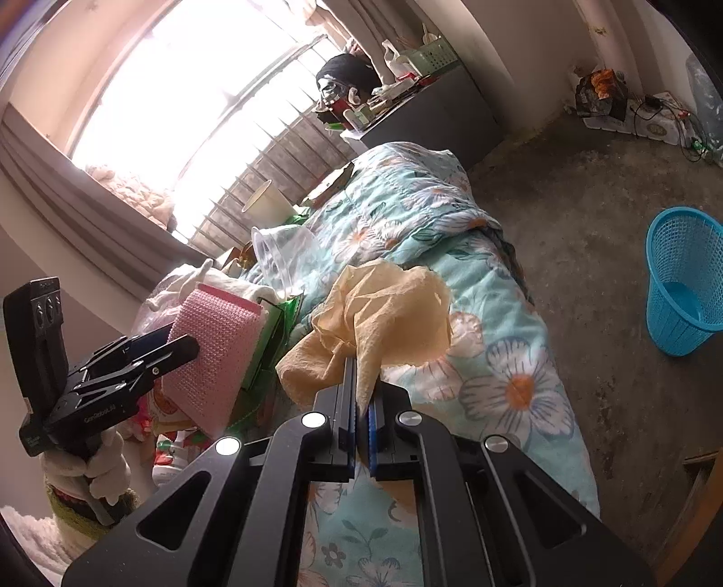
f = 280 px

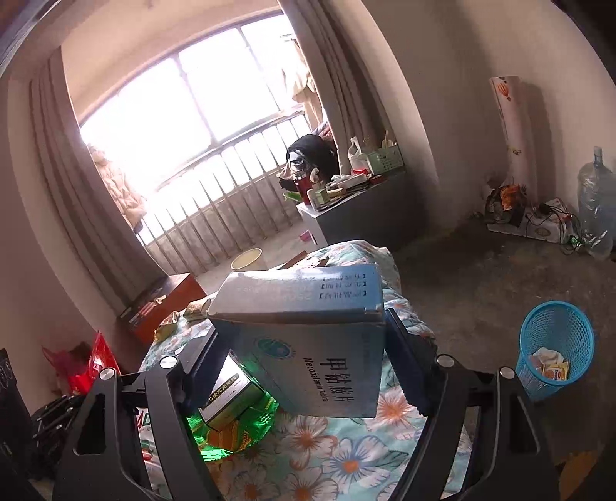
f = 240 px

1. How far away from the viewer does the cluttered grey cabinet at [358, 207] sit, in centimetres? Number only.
110.8
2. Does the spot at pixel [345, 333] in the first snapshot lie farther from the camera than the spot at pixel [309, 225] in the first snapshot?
no
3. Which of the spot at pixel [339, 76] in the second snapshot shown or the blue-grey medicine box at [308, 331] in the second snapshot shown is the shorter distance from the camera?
blue-grey medicine box at [308, 331] in the second snapshot shown
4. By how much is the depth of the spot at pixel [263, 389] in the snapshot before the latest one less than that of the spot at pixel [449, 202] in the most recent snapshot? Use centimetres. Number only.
91.1
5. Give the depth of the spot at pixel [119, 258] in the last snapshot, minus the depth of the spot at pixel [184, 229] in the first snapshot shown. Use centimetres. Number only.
-97.6
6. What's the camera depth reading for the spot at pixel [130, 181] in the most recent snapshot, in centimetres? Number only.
170.2
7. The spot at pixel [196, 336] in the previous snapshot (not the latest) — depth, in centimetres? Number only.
18.3
